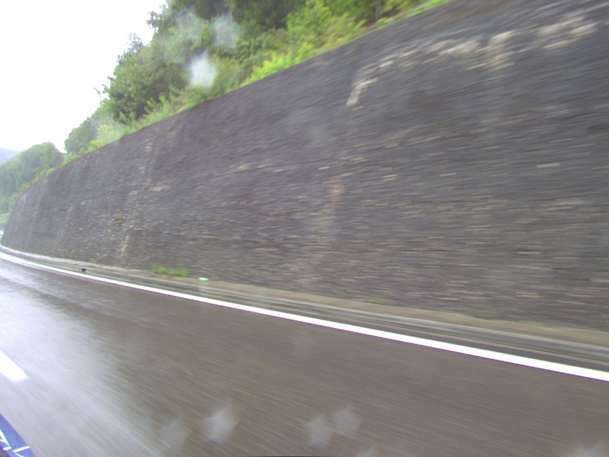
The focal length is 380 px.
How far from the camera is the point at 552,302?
18.3 ft

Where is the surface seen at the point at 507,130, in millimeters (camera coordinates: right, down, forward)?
(3462, -1634, 6625)

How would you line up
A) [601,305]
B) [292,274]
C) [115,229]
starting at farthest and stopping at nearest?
[115,229] > [292,274] > [601,305]

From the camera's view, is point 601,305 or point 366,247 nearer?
point 601,305

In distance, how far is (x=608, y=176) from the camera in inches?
219

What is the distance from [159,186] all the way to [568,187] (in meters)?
12.9

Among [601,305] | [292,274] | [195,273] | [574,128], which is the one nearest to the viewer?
[601,305]

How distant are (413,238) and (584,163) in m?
2.77

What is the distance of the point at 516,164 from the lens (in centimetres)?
636

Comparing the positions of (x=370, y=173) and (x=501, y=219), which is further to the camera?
(x=370, y=173)

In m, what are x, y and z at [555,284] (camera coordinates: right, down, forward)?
(3.63, 0.79, 5.64)

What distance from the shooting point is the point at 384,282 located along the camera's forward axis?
7.30 metres

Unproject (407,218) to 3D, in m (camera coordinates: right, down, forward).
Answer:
(1.96, -0.19, 7.33)

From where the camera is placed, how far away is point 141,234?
14.2 metres

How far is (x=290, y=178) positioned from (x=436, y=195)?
12.7ft

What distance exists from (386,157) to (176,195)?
823 cm

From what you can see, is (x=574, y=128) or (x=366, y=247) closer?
(x=574, y=128)

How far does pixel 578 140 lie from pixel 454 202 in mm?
1975

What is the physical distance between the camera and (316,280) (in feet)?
26.8

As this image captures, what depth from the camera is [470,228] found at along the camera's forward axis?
655 centimetres

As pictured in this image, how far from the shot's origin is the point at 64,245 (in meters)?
20.2

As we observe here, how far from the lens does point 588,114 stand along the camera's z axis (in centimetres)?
594

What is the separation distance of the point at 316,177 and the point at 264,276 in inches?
105
